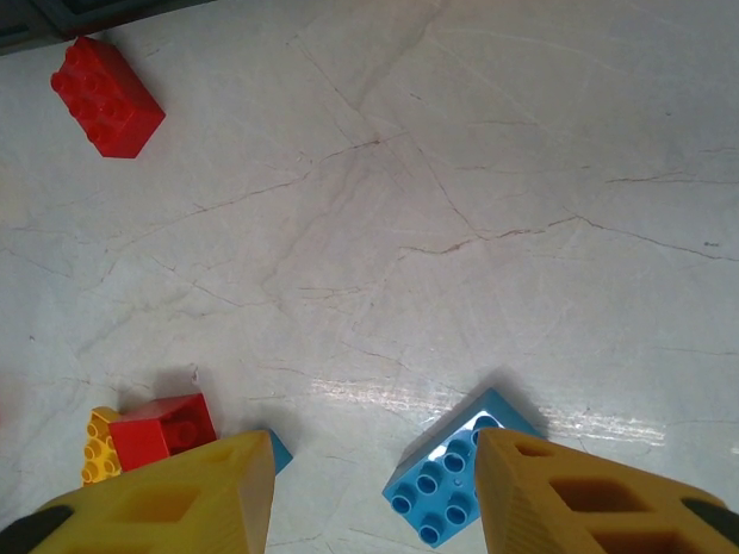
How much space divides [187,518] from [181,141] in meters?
0.208

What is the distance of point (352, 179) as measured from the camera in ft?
0.654

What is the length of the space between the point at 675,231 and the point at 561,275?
39mm

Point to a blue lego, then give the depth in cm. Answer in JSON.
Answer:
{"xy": [454, 474], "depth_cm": 18.1}

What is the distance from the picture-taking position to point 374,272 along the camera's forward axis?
20.3 centimetres

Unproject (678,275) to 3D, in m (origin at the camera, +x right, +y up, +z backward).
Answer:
(0.106, 0.000, -0.160)

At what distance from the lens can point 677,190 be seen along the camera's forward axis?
15.6 cm

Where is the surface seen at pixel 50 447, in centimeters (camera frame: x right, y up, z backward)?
(-22.0, -11.7, -31.7)

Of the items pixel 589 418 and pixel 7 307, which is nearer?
pixel 589 418

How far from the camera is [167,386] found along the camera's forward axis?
10.37 inches

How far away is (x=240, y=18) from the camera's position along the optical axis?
0.206m

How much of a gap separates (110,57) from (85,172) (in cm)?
6.7

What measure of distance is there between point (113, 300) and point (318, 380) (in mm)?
136

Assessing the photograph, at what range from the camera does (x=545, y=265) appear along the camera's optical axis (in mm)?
176

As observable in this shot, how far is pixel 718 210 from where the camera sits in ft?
0.502

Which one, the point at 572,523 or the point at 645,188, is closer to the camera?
the point at 572,523

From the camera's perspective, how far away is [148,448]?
9.14 inches

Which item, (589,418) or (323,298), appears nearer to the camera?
(589,418)
